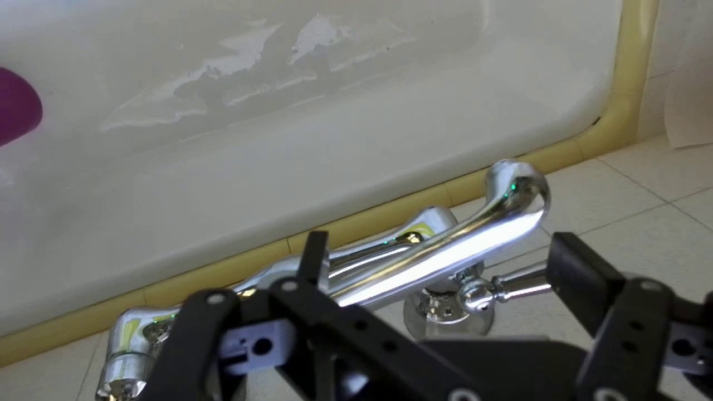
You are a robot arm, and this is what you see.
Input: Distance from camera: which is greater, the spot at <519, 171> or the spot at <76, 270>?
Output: the spot at <76, 270>
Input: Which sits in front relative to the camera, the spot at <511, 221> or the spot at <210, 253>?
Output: the spot at <511, 221>
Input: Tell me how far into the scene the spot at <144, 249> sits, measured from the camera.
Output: approx. 430 millimetres
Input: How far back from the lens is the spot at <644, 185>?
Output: approx. 403 millimetres
